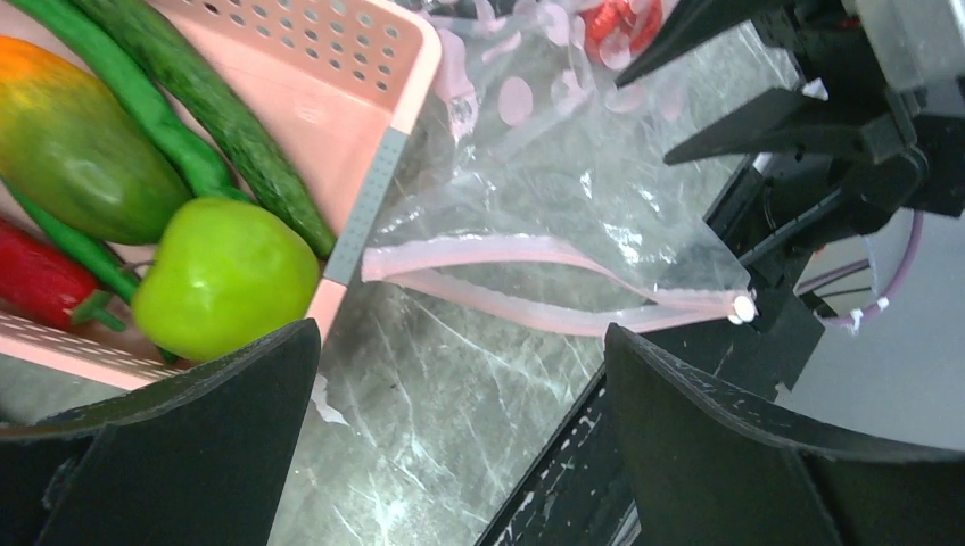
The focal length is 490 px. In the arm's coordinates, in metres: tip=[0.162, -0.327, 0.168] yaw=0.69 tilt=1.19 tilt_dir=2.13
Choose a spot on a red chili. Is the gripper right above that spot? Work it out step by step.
Red chili: pixel (48, 287)
Where the gripper would land: (392, 373)
Error right in the picture ~ -0.166 m
Error up in the picture ~ 0.032 m
Picture right, in the arm's axes = (cos(yaw), sin(yaw)) = (cos(0.69), sin(0.69)) = (0.771, 0.637)
Picture up, in the arm's axes = (-sin(yaw), cos(yaw)) = (-0.637, 0.771)
Move = error right * picture right + error up * picture up = -0.166 * (0.771, 0.637) + 0.032 * (-0.637, 0.771) = (-0.148, -0.081) m
Goal = tip + move = (0.162, -0.327) + (-0.148, -0.081) = (0.014, -0.408) m
Length of the move = sqrt((-0.148)**2 + (-0.081)**2) = 0.169 m
Lined up (within 0.02 m)? 0.169 >= 0.02, so no
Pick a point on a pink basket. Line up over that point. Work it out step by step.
Pink basket: pixel (327, 61)
Where the gripper would land: (392, 373)
Error right in the picture ~ -0.055 m
Error up in the picture ~ 0.182 m
Picture right, in the arm's axes = (cos(yaw), sin(yaw)) = (cos(0.69), sin(0.69)) = (0.771, 0.637)
Picture up, in the arm's axes = (-sin(yaw), cos(yaw)) = (-0.637, 0.771)
Move = error right * picture right + error up * picture up = -0.055 * (0.771, 0.637) + 0.182 * (-0.637, 0.771) = (-0.158, 0.105) m
Goal = tip + move = (0.162, -0.327) + (-0.158, 0.105) = (0.004, -0.222) m
Length of the move = sqrt((-0.158)**2 + 0.105**2) = 0.190 m
Already lined up (within 0.02 m)? 0.190 >= 0.02, so no
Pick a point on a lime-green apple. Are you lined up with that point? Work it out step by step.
Lime-green apple: pixel (229, 283)
Where the gripper would land: (392, 373)
Error right in the picture ~ -0.079 m
Error up in the picture ~ 0.028 m
Picture right, in the arm's axes = (cos(yaw), sin(yaw)) = (cos(0.69), sin(0.69)) = (0.771, 0.637)
Picture up, in the arm's axes = (-sin(yaw), cos(yaw)) = (-0.637, 0.771)
Move = error right * picture right + error up * picture up = -0.079 * (0.771, 0.637) + 0.028 * (-0.637, 0.771) = (-0.079, -0.029) m
Goal = tip + move = (0.162, -0.327) + (-0.079, -0.029) = (0.083, -0.356) m
Length of the move = sqrt((-0.079)**2 + (-0.029)**2) = 0.084 m
Lined up (within 0.02 m)? 0.084 >= 0.02, so no
